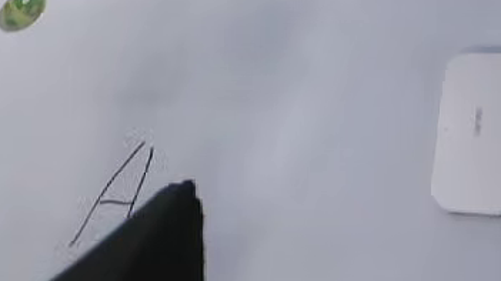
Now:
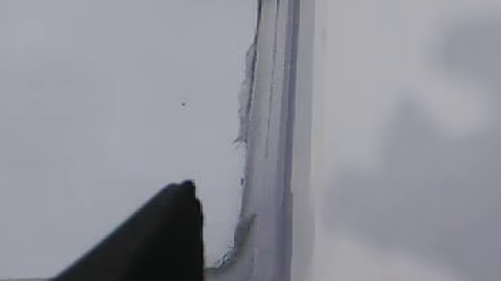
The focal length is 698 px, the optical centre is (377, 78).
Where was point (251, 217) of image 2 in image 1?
out of view
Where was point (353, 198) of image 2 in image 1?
out of view
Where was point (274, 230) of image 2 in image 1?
out of view
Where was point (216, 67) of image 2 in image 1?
out of view
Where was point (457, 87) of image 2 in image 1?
out of view
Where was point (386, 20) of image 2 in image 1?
out of view
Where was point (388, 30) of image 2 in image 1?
out of view
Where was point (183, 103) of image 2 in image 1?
out of view
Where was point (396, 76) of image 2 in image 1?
out of view
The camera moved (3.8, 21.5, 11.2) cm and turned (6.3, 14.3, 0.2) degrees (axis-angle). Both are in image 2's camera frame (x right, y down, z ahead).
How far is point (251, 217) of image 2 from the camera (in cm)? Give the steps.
Match in image 1: out of view, so can't triangulate
Estimated depth ~ 29.3 cm
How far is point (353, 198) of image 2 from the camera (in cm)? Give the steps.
Match in image 1: out of view, so can't triangulate
Estimated depth ~ 30.4 cm
